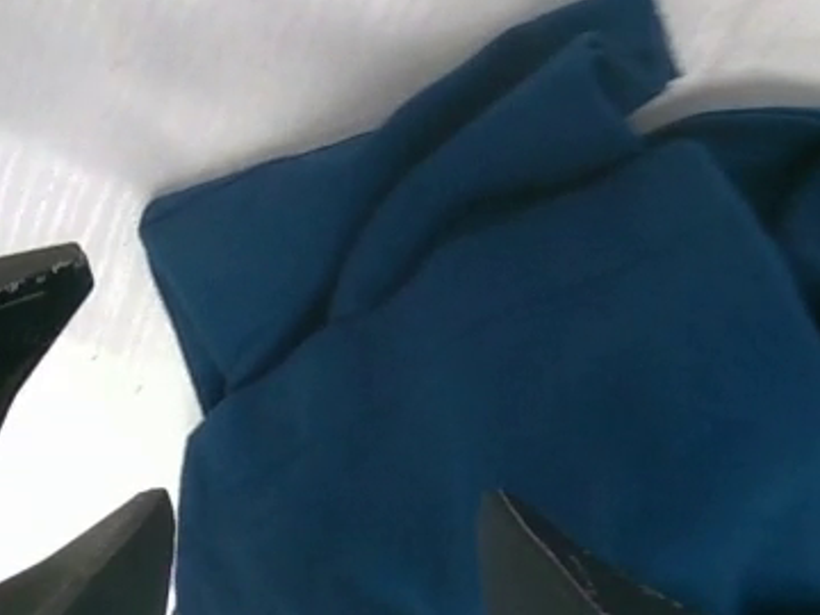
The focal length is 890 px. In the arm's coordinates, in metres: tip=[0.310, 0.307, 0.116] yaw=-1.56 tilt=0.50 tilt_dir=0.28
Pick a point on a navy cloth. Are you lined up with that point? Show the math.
Navy cloth: at (741, 342)
Where the gripper would land: (358, 388)
Gap right in the image ≈ 0.074 m
Gap up in the image ≈ 0.022 m
Image right, in the arm's axes = (cos(yaw), sin(yaw)) = (cos(-1.56), sin(-1.56)) = (0.011, -1.000)
Image up, in the arm's axes = (-sin(yaw), cos(yaw)) = (1.000, 0.011)
Move = gap right × image right + gap up × image up = 0.074 × (0.011, -1.000) + 0.022 × (1.000, 0.011) = (0.023, -0.074) m
Target = tip + move = (0.310, 0.307) + (0.023, -0.074) = (0.333, 0.233) m
Length of the move = √(0.023² + (-0.074)²) = 0.077 m
Lined up (within 0.02 m)? 0.077 ≥ 0.02, so no
